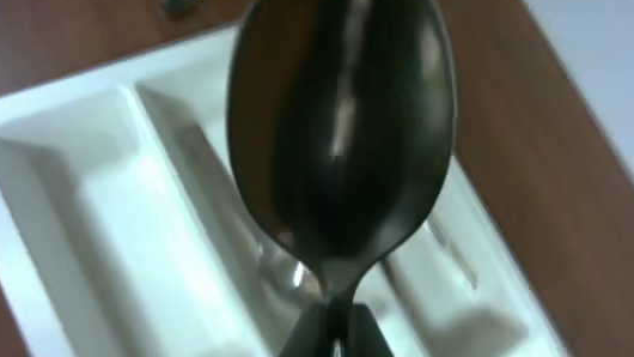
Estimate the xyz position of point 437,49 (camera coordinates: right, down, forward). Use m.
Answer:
(0.025, -0.027, 0.079)

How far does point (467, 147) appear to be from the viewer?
1.324ft

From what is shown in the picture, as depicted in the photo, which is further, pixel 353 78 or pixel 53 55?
pixel 53 55

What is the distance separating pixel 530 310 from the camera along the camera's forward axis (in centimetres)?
31.6

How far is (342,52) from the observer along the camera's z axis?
0.259 ft

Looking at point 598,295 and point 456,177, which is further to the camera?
point 598,295

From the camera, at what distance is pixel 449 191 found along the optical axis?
13.27 inches

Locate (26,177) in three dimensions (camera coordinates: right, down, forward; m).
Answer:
(-0.214, 0.000, 0.295)

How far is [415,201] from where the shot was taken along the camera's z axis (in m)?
0.085

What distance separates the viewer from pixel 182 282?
1.020ft

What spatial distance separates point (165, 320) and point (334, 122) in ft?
0.913

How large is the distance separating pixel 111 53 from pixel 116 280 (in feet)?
0.645

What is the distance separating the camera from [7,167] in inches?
11.01

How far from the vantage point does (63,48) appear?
34.1cm

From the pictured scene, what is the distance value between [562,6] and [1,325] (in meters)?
0.617

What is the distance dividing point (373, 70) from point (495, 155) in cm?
37.6

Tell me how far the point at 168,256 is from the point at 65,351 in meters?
0.091

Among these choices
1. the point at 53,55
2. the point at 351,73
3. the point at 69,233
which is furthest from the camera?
the point at 53,55

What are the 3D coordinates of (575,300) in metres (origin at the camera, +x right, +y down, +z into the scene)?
(0.267, 0.125, 0.384)

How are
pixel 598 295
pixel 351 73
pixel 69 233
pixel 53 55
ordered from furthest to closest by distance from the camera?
pixel 598 295
pixel 53 55
pixel 69 233
pixel 351 73

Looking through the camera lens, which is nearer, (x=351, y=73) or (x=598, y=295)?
(x=351, y=73)

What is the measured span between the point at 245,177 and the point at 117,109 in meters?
0.270

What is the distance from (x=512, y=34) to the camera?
0.461m
